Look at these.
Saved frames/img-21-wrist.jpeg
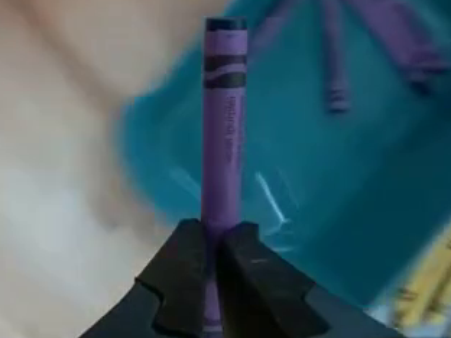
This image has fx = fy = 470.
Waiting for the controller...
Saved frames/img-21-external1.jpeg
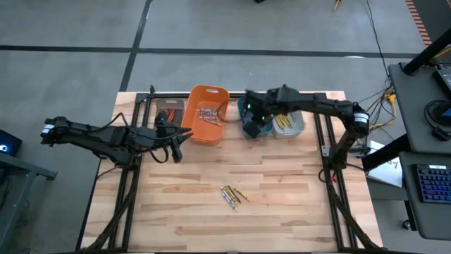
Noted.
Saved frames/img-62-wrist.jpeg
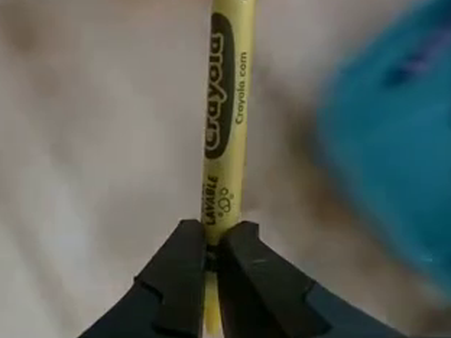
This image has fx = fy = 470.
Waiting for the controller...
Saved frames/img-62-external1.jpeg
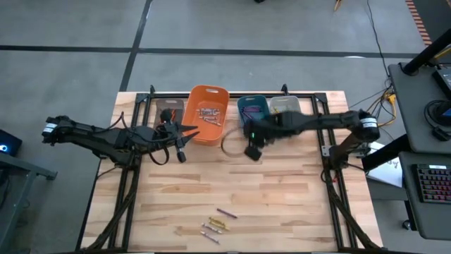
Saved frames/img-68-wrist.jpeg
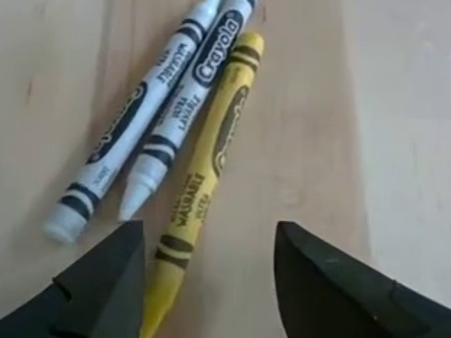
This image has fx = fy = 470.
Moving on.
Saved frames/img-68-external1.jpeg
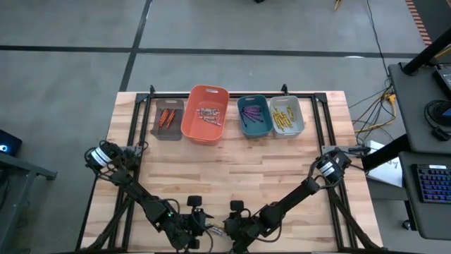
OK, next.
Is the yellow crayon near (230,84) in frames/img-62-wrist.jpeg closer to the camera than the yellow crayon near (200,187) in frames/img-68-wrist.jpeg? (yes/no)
yes
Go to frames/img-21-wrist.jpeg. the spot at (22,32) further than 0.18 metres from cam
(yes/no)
yes
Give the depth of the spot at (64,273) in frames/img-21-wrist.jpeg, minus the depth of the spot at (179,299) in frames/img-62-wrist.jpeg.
0.204 metres
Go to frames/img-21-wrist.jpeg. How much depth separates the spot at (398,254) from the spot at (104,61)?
0.047 metres
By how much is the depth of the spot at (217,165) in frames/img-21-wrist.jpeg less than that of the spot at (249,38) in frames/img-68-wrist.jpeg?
0.043 metres
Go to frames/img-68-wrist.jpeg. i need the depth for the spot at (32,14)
0.139 metres
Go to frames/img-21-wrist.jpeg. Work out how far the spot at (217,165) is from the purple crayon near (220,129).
0.008 metres
